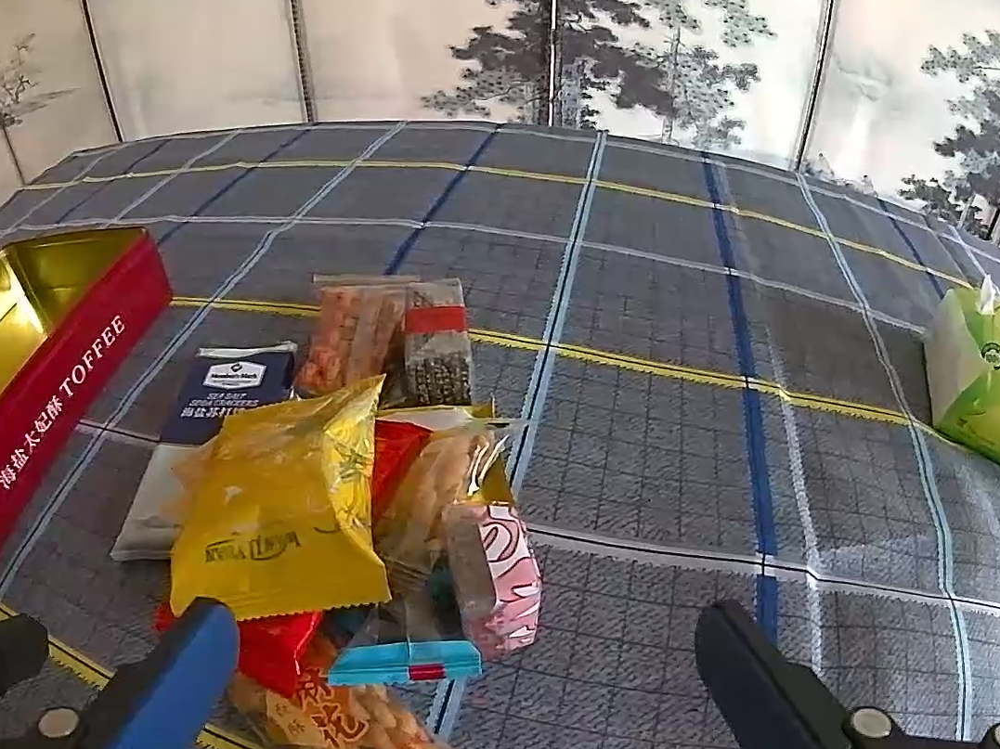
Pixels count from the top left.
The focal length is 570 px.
Right or left: which direction should I push the navy soda cracker pack to close its gap with the photo's centre line? Format: JSON
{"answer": "right"}
Suppose the pink packet at 498,577 is dragged straight away from the navy soda cracker pack. Which way does it move in the camera's view, left or right? Format: JSON
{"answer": "right"}
Rebuilding this photo as paper cutout layers, should the yellow packet at 276,535 be placed in front of the navy soda cracker pack? Format: JSON
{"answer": "yes"}
With the camera turned upside down around its lens axis, which side of the yellow packet at 276,535 would the pink packet at 498,577 be on, left or right? Format: JSON
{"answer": "left"}
To bring the yellow packet at 276,535 to the middle of the view, should the viewport pan left or right? Format: JSON
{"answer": "left"}
Does the navy soda cracker pack fall short of being as close to the camera as the pink packet at 498,577? Format: JSON
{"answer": "yes"}
